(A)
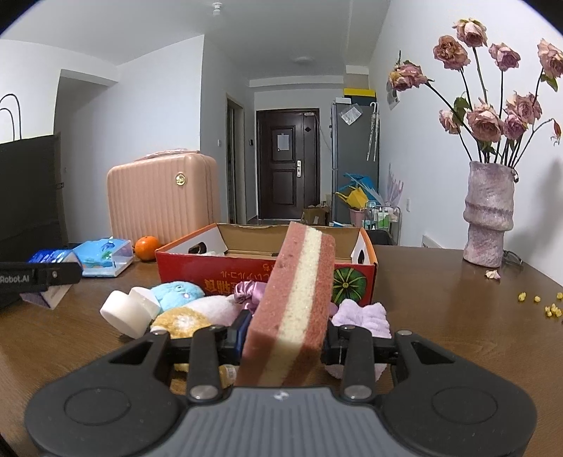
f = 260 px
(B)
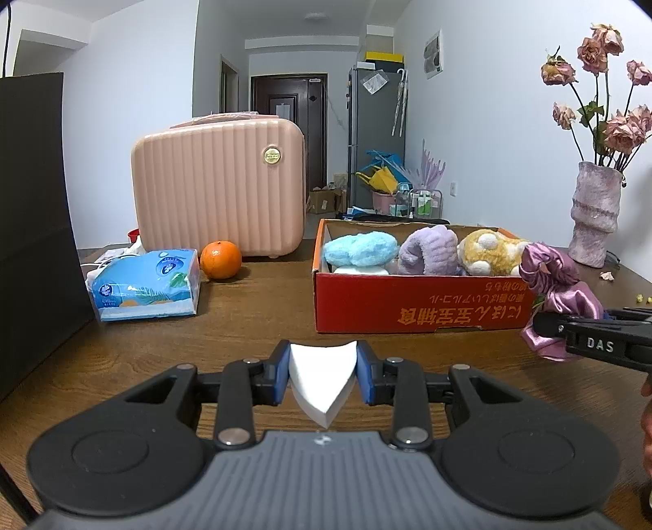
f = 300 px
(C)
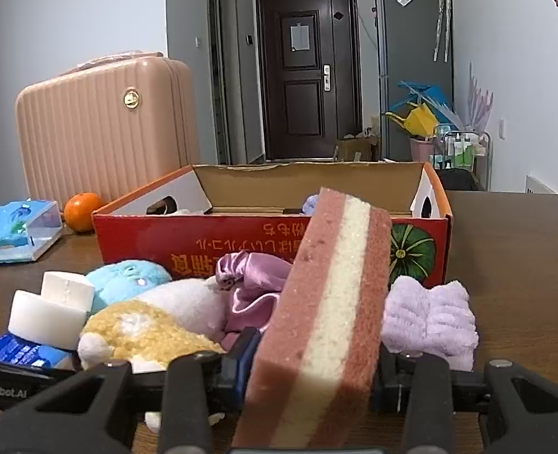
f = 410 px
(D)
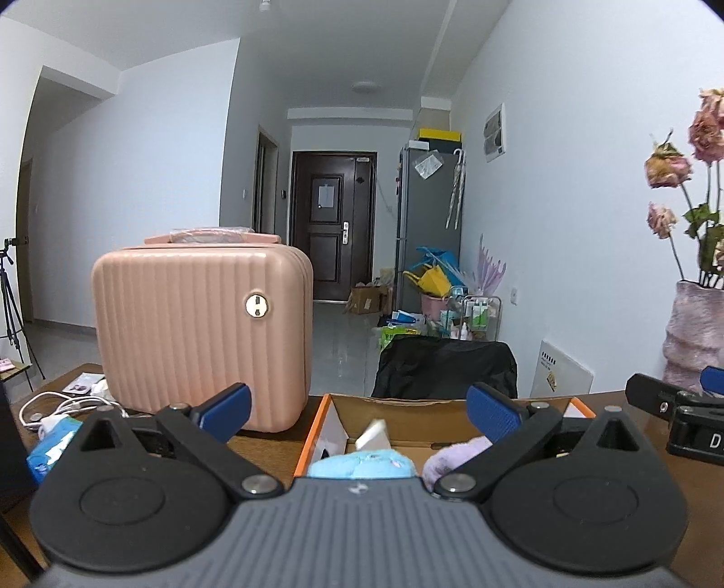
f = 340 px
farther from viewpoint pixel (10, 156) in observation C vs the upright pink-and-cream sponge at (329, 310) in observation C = pixel (10, 156) in observation C
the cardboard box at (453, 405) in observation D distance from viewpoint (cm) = 38.8
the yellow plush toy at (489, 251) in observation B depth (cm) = 32.0
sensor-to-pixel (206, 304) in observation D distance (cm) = 36.0
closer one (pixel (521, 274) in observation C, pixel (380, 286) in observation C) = pixel (380, 286) in observation C
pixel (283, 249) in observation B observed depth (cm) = 50.7
